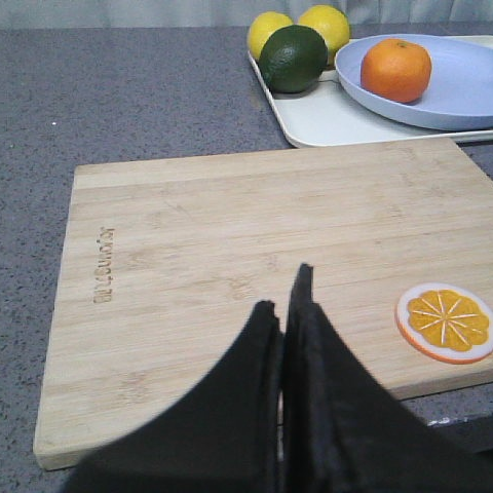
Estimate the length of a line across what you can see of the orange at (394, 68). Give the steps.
Real size ≈ 7.1 cm
Opposite edges: (364, 59), (429, 80)
Apparent size = √((429 − 364)² + (80 − 59)²) = 68 px
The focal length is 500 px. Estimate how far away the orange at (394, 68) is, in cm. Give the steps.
Distance = focal length × real size ÷ apparent size = 500 × 7.1 ÷ 68 = 52.2 cm
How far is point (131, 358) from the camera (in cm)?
26.4
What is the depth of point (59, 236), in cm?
35.9
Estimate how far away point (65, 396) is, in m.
0.244
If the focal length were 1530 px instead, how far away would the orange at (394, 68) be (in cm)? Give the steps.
Distance = focal length × real size ÷ apparent size = 1530 × 7.1 ÷ 68 = 159.8 cm
